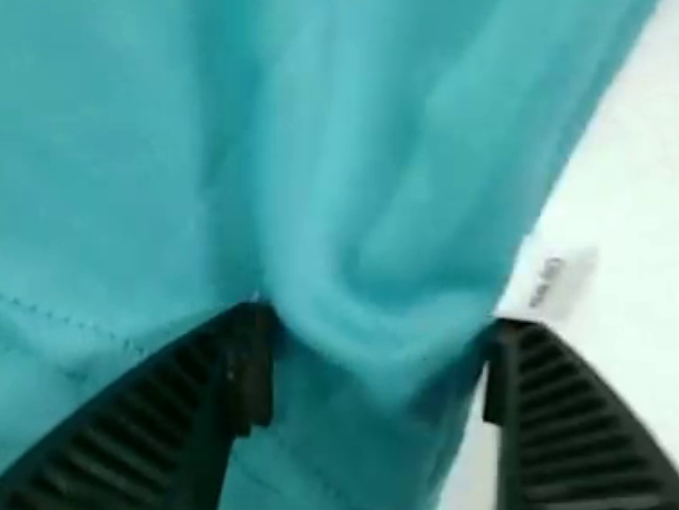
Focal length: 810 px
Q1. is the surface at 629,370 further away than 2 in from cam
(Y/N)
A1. Y

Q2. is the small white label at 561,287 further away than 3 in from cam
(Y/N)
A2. Y

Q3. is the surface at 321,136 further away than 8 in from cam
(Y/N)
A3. N

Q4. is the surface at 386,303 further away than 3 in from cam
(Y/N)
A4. Y

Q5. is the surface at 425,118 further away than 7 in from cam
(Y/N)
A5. N

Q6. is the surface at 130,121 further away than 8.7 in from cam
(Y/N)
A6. N

